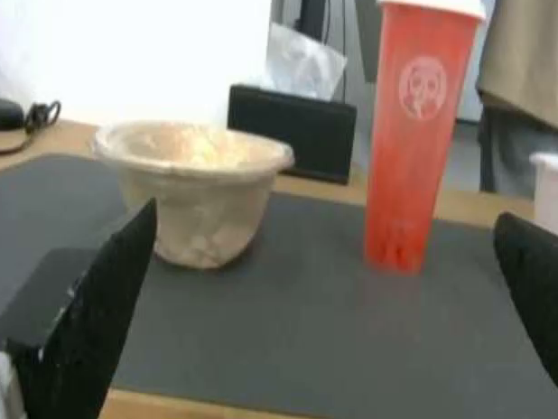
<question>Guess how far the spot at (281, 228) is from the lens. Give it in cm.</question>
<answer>45.6 centimeters</answer>
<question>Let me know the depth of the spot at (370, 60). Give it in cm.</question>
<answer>199.8 centimeters</answer>
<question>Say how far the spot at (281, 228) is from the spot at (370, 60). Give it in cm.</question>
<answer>168.0 centimeters</answer>
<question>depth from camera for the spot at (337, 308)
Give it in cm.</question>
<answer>31.8 centimeters</answer>
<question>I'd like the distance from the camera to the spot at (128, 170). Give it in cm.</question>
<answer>27.8 centimeters</answer>
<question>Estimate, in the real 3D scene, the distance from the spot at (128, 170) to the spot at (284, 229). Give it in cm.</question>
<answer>20.9 centimeters</answer>
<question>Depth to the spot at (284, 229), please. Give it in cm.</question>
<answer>45.8 centimeters</answer>
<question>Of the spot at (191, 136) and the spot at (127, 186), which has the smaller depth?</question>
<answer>the spot at (127, 186)</answer>
